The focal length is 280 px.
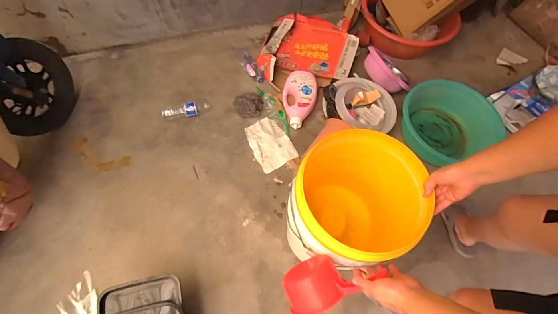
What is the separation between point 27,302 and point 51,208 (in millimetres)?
344

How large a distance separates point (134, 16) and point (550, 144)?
1718mm

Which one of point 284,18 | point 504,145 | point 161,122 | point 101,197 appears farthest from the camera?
point 284,18

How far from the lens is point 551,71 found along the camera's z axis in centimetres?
138.3

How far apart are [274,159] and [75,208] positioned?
0.861 m

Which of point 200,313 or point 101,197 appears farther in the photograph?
point 101,197

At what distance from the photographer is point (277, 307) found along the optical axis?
1.012 meters

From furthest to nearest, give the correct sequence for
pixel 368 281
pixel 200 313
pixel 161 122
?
pixel 161 122
pixel 200 313
pixel 368 281

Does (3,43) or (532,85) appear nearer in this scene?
(3,43)

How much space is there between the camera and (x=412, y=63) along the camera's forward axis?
1.664 meters

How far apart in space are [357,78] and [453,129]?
0.594 metres

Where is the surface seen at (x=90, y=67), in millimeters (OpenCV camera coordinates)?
(-1001, -476, 1466)

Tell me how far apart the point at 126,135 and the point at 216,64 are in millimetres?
624

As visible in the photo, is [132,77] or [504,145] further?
[132,77]

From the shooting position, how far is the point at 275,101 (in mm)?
1431

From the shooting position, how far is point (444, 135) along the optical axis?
1468 millimetres

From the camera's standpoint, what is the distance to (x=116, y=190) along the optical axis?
1.180 metres

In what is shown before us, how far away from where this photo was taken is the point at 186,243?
3.614 ft

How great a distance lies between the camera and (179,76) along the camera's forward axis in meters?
1.518

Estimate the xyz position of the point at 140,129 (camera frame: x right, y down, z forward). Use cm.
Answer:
(-67.0, -13.1, 133.9)

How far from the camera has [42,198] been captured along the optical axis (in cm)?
115.0

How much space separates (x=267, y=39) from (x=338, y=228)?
1.190 meters

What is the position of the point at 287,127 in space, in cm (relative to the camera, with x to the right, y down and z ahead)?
(4.3, -14.4, 137.1)
